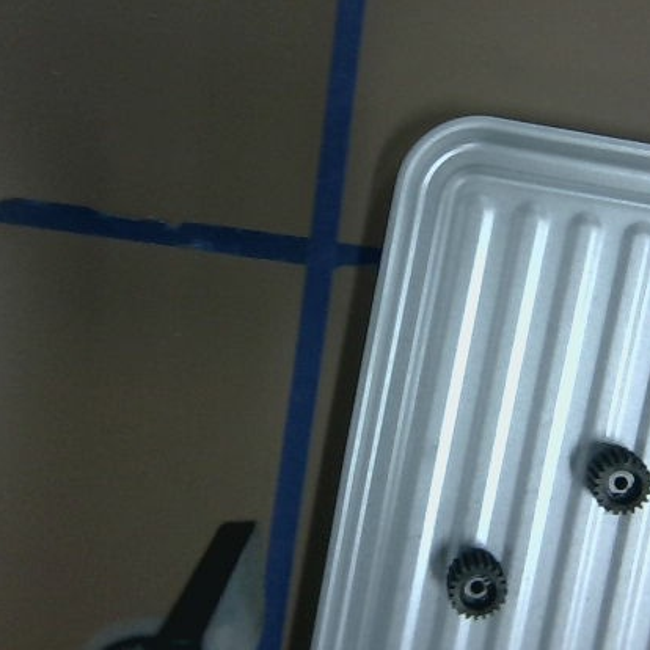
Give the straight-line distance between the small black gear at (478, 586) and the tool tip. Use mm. 121 millimeters
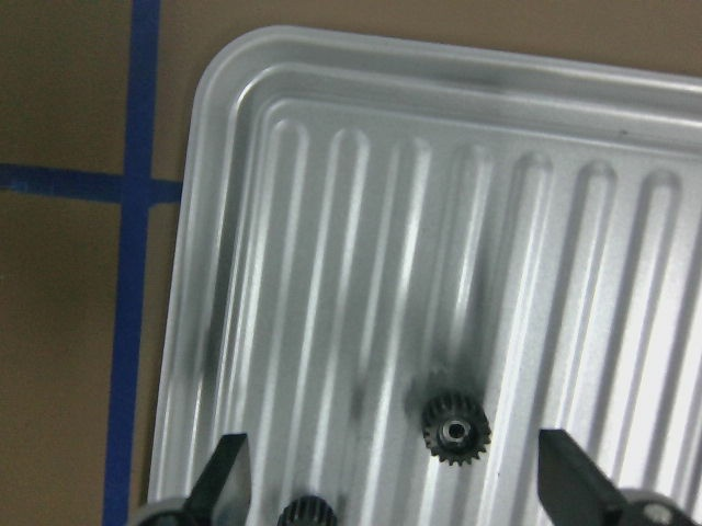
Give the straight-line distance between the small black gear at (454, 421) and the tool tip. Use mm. 24 millimeters
